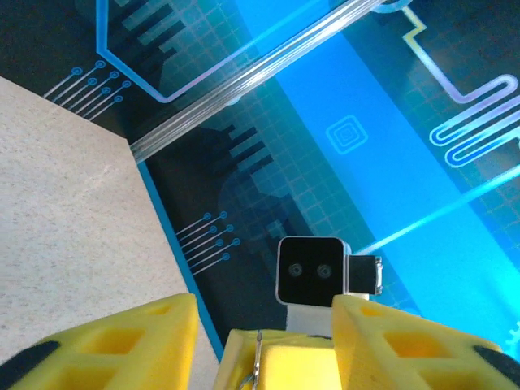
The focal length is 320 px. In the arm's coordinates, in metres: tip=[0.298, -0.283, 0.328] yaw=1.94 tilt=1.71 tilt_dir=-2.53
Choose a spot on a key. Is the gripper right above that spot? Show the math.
Key: pixel (257, 357)
Going straight down, the gripper lands: left of the picture
Gap right in the picture ≈ 0.014 m
Gap up in the picture ≈ 0.003 m
Picture right, in the arm's axes = (cos(yaw), sin(yaw)) = (cos(1.94), sin(1.94)) = (-0.361, 0.933)
Picture up, in the arm's axes = (-sin(yaw), cos(yaw)) = (-0.933, -0.361)
Move = gap right × picture right + gap up × picture up = 0.014 × (-0.361, 0.933) + 0.003 × (-0.933, -0.361) = (-0.008, 0.012) m
New position = tip + move = (0.298, -0.283) + (-0.008, 0.012) = (0.290, -0.271) m
Distance to move = √((-0.008)² + 0.012²) = 0.014 m
Lined up (within 0.02 m)? 0.014 < 0.02, so yes
